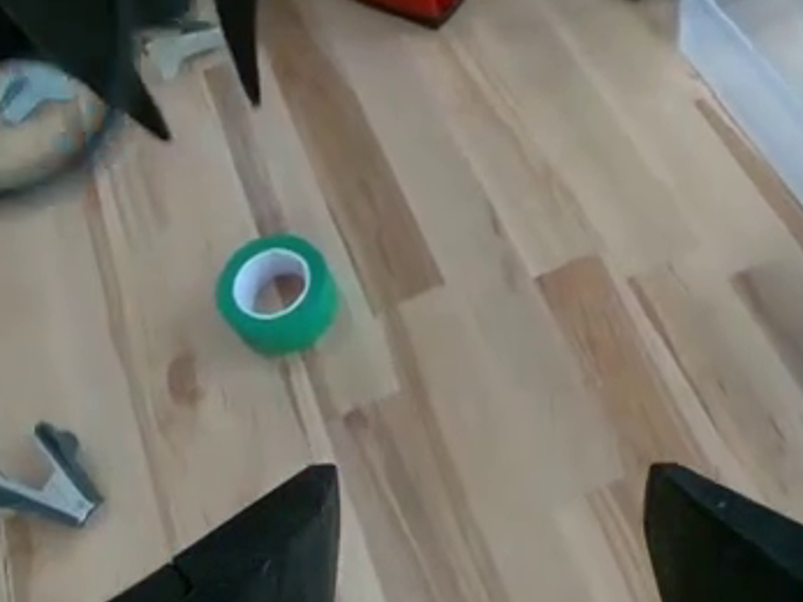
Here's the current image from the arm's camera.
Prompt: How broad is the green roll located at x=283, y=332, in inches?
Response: 2.6

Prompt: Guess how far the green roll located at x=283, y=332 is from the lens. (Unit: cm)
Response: 39.8

